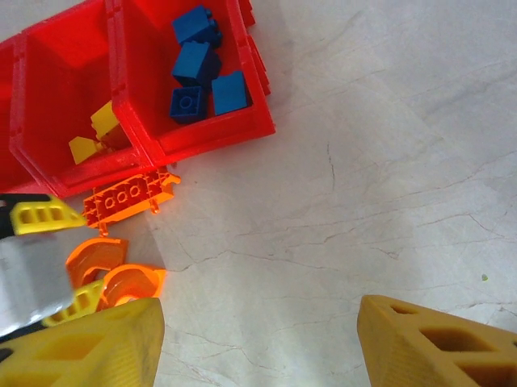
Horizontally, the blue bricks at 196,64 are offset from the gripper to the left.
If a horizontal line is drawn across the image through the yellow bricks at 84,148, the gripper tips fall below it.
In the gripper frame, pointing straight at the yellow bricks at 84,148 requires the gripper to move down.
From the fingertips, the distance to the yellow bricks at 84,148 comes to 31.5 centimeters.
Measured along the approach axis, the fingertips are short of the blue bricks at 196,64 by 26.7 centimeters.
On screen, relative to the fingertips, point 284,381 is lower.
